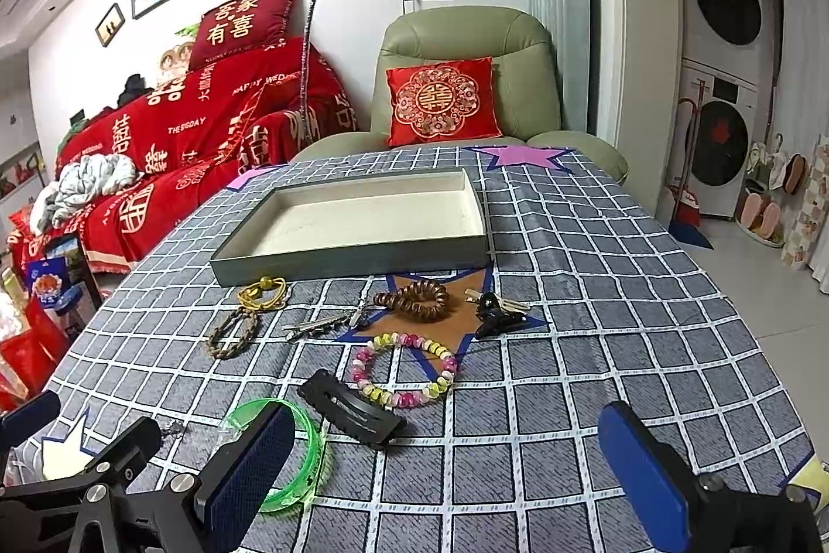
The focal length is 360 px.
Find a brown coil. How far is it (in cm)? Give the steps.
Position in the image: (423, 300)
Edge pixels: (373, 301), (448, 301)
Size in the image = 448 - 373 = 75 px
Physical size ≈ 6.3 cm
Depth = focal length * physical size / size in the image = 360 * 6.3 / 75 = 30.2 cm
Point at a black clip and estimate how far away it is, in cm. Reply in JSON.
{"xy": [371, 425], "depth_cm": 20.6}
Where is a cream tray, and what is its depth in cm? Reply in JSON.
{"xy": [413, 221], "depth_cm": 43.1}
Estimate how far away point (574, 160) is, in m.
0.641
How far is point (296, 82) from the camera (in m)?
1.166
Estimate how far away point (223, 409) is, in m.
0.222
